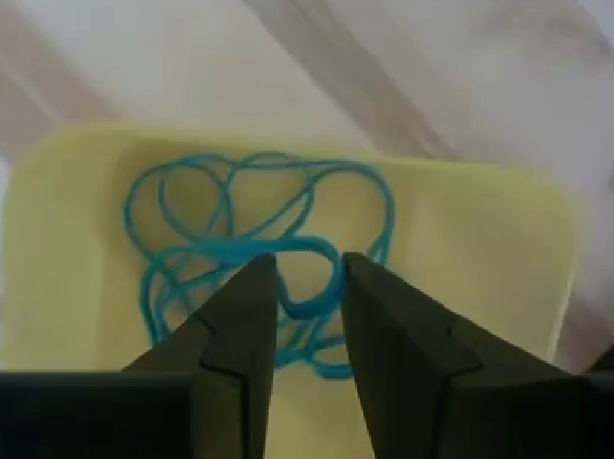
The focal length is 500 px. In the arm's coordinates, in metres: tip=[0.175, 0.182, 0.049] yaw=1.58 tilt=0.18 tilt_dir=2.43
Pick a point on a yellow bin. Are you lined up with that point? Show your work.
Yellow bin: at (486, 221)
Going straight down, the gripper lands at: (270, 197)
Error right in the picture ≈ 0.081 m
Error up in the picture ≈ -0.012 m
Picture right, in the arm's axes = (cos(yaw), sin(yaw)) = (cos(1.58), sin(1.58)) = (-0.009, 1.000)
Picture up, in the arm's axes = (-sin(yaw), cos(yaw)) = (-1.000, -0.009)
Move = error right × picture right + error up × picture up = 0.081 × (-0.009, 1.000) + (-0.012) × (-1.000, -0.009) = (0.011, 0.081) m
Goal = tip + move = (0.175, 0.182) + (0.011, 0.081) = (0.186, 0.263) m
Distance to move = √(0.011² + 0.081²) = 0.082 m
Lined up (within 0.02 m)? 0.082 ≥ 0.02, so no
